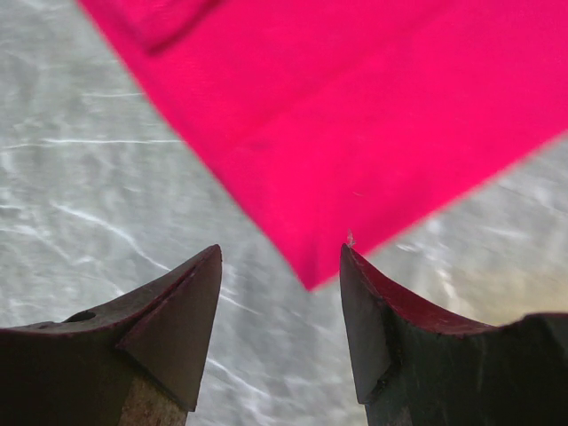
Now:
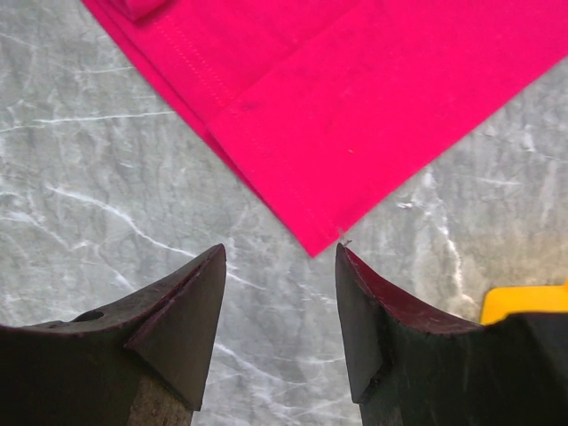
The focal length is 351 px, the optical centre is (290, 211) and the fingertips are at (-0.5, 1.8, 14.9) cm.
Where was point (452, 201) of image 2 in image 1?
[454, 248]
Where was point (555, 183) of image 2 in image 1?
[562, 237]
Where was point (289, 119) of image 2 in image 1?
[298, 158]
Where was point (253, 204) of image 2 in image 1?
[254, 236]
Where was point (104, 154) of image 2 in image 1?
[109, 177]
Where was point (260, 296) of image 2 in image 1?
[254, 320]
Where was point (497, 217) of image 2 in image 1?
[497, 266]
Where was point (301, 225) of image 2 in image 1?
[301, 258]
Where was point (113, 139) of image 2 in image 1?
[118, 163]
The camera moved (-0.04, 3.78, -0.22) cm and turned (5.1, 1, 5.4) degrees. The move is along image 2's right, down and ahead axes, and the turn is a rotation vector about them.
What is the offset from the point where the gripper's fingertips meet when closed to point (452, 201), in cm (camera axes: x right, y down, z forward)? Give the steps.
Same point in image 1: (454, 248)
Lens distortion: small
Corrected for the turn = (454, 248) rotated by (-5.1, -1, -5.4) degrees = (453, 264)
Shift in y = 264 - 201 = 63 px
Pixels from centre = 264 - 211 = 53 px
Depth = (focal length · move down - pixels from centre · move ahead) / shift = (351 · 3.78 - 53 · (-0.22)) / 63 = (1326.78 - (-11.66)) / 63 = 1338.44 / 63 = 21.2 cm
Right of the camera = (x - centre x) · depth / focal length = (452 - 290) · 21.2 / 351 = 9.8 cm
Down from the camera = (y - centre y) · depth / focal length = (201 - 211) · 21.2 / 351 = -0.6 cm
Offset = (right, down, depth) - fingertips = (9.8, -0.6, 21.2) - (-0.5, 1.8, 14.9) = (10.3, -2.4, 6.3) cm
Is that point where the fingertips would close? no
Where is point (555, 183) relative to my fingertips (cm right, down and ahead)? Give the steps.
Same point in image 1: (562, 237)
Lens distortion: small
Corrected for the turn = (562, 237) rotated by (-5.1, -1, -5.4) degrees = (557, 243)
Shift in y = 243 - 183 = 60 px
Pixels from centre = 243 - 211 = 32 px
Depth = (focal length · move down - pixels from centre · move ahead) / shift = (351 · 3.78 - 32 · (-0.22)) / 60 = (1326.78 - (-7.04)) / 60 = 1333.82 / 60 = 22.2 cm
Right of the camera ≈ 17.0 cm
Down from the camera ≈ -1.8 cm
Offset = (right, down, depth) - fingertips = (17.0, -1.8, 22.2) - (-0.5, 1.8, 14.9) = (17.5, -3.6, 7.3) cm
Is that point where the fingertips would close? no
